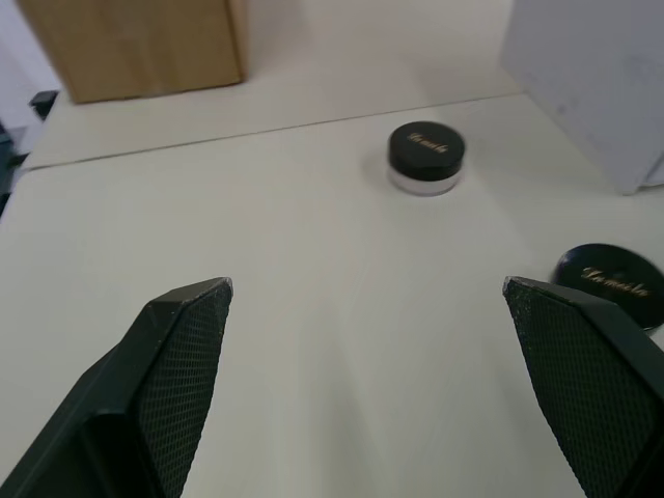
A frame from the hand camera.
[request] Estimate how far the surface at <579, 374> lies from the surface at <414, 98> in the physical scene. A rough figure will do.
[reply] 0.33 m.
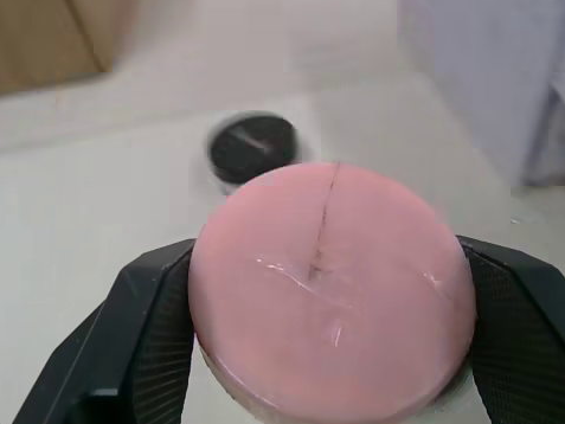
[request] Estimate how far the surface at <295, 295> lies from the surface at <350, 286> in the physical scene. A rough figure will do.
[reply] 0.01 m.
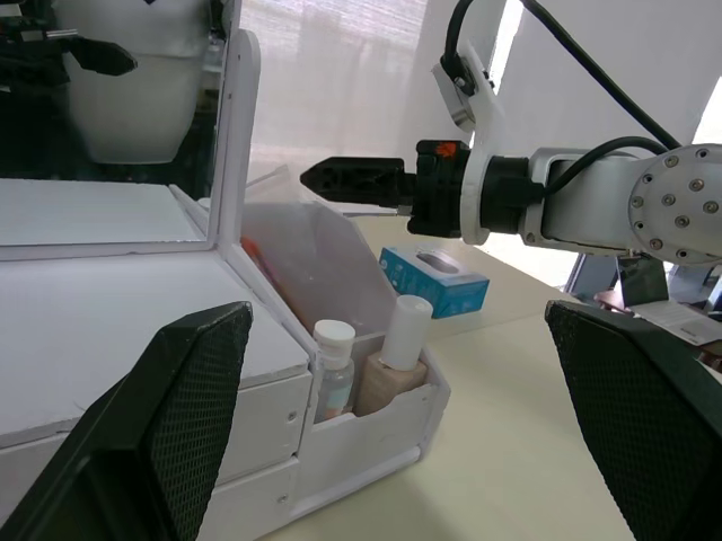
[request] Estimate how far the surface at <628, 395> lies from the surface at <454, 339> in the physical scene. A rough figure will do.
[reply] 0.44 m.
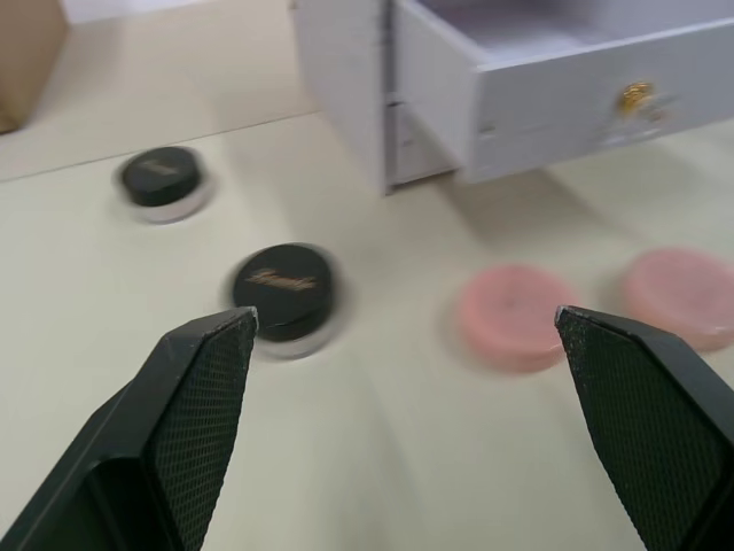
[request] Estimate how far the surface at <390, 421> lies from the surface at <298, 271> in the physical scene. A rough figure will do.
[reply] 0.08 m.
